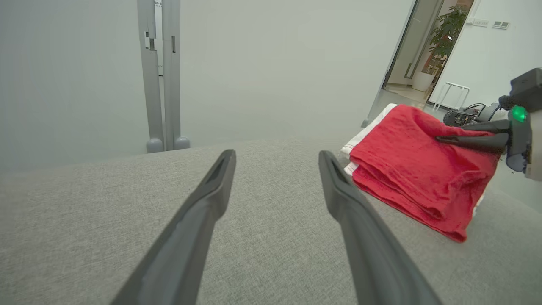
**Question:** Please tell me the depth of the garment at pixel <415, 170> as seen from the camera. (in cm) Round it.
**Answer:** Close to 28 cm.

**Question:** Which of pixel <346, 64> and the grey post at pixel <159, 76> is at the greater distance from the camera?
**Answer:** The farther one is pixel <346, 64>.

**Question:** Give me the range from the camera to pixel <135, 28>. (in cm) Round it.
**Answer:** 42 cm, roughly.

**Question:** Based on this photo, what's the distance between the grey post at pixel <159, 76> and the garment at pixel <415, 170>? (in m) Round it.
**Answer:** Around 0.55 m, point to point.

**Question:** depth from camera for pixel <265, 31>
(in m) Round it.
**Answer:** 0.57 m, roughly.

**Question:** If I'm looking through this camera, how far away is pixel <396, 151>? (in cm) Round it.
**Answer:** 31 cm or so.

